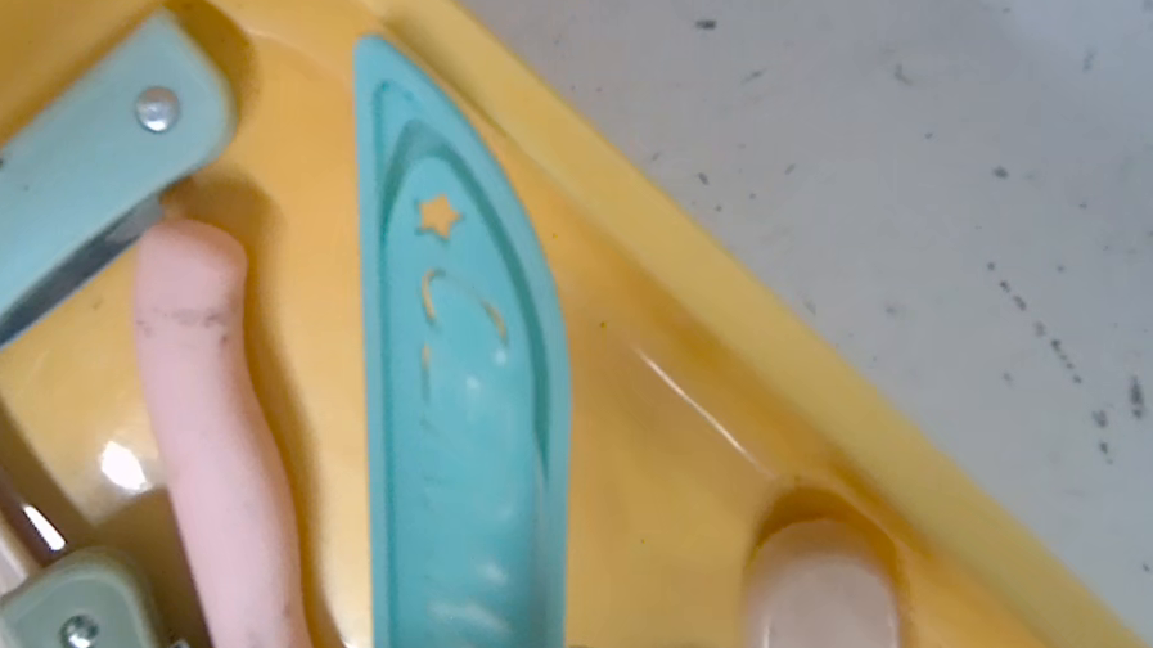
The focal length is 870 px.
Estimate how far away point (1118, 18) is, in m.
0.129
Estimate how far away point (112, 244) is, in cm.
13.8
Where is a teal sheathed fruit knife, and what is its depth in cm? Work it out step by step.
Pixel: (453, 373)
Endpoints: (370, 525), (565, 519)
Size in pixels = √((565 - 370)² + (525 - 519)²) = 195 px
True size ≈ 1.9 cm
Distance from the camera = focal length × true size / size in pixels = 870 × 1.9 / 195 = 8.5 cm
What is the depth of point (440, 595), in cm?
8.2
